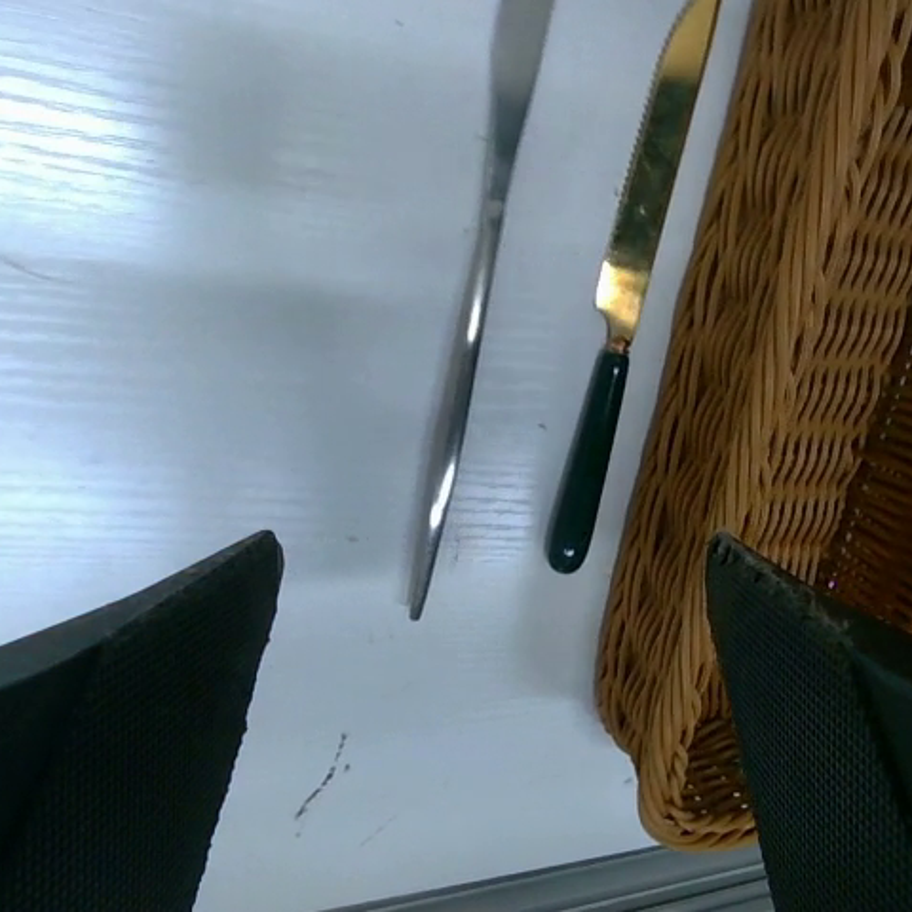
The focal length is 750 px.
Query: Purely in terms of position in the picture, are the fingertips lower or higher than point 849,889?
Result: higher
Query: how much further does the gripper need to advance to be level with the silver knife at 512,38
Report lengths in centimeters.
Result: 13.9
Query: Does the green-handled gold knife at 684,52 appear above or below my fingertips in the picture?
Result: above
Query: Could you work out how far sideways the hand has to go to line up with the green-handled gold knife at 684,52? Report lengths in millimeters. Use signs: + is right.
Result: 55
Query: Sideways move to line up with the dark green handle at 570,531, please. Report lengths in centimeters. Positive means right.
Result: 2.4
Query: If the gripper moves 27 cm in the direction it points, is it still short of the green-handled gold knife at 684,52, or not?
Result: no
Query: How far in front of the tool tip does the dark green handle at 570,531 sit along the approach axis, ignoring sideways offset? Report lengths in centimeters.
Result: 6.8
